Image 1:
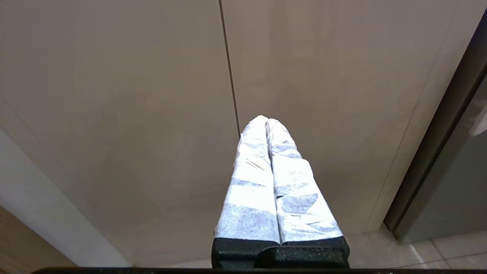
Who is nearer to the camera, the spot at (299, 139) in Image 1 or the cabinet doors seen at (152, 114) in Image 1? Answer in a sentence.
It's the cabinet doors seen at (152, 114) in Image 1.
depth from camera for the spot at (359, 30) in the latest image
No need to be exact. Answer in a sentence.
Its depth is about 19 in.
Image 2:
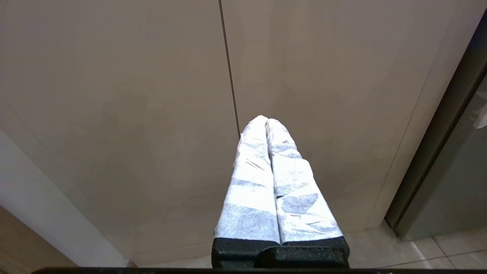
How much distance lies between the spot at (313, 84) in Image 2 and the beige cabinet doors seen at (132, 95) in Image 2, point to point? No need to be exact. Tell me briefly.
roughly 16 in
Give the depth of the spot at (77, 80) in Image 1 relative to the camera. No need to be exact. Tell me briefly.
Around 19 in.
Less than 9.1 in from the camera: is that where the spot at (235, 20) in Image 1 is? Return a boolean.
False
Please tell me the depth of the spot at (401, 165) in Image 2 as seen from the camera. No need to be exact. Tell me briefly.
Looks like 31 in.
